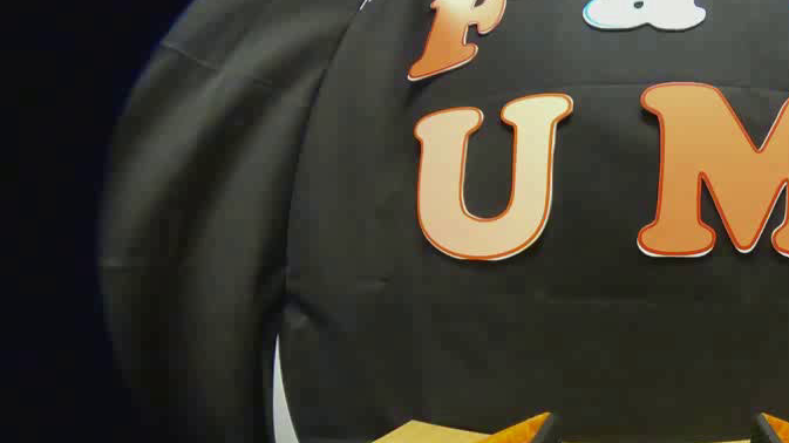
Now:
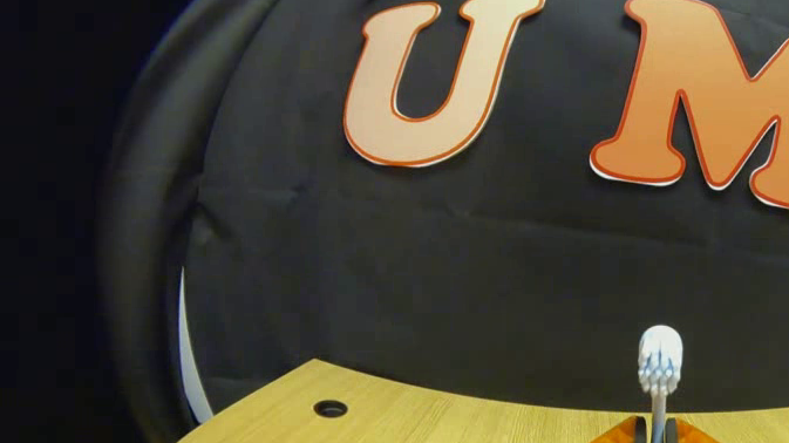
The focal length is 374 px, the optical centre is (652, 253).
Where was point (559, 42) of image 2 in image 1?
[593, 141]
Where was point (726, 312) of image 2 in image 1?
[769, 351]
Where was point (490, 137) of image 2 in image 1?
[552, 230]
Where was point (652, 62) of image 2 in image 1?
[673, 151]
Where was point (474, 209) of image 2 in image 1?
[549, 292]
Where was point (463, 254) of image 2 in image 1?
[547, 327]
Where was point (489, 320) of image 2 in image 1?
[575, 375]
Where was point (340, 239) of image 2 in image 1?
[439, 321]
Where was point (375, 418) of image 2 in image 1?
out of view
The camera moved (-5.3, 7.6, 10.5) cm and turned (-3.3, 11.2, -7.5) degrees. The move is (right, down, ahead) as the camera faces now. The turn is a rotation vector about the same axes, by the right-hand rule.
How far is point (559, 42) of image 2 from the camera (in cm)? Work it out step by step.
Same point in image 1: (593, 141)
Lens distortion: too large to triangulate
Depth ≈ 43.2 cm
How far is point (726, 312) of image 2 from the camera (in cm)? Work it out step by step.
Same point in image 1: (769, 351)
Lens distortion: too large to triangulate
Depth ≈ 54.0 cm
